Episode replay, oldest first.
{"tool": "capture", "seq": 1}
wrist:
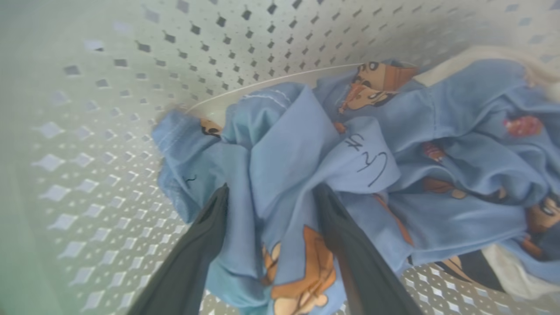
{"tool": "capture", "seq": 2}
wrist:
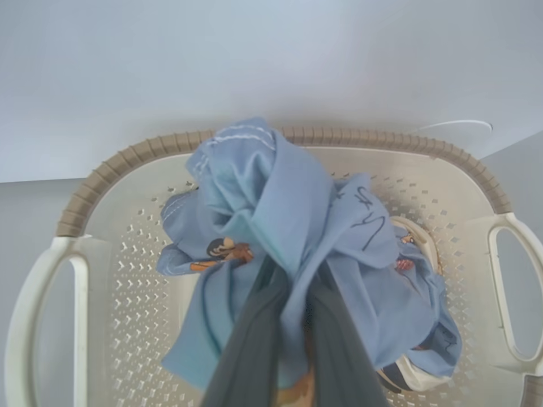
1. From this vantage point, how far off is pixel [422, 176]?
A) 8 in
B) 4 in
A) 8 in
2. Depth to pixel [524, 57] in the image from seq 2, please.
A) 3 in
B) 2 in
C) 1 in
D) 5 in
D) 5 in
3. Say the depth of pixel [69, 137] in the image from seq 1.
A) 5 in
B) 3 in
B) 3 in
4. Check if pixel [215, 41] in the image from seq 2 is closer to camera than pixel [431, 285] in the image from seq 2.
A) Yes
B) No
A) Yes
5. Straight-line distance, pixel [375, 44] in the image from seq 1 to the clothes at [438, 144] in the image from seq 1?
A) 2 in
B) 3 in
B) 3 in
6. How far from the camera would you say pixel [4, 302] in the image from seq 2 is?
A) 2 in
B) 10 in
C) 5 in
B) 10 in
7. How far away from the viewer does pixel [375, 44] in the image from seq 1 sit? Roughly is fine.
5 in.
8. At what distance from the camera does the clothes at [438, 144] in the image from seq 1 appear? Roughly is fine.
4 in.
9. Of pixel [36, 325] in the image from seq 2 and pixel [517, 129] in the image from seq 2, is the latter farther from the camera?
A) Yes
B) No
A) Yes
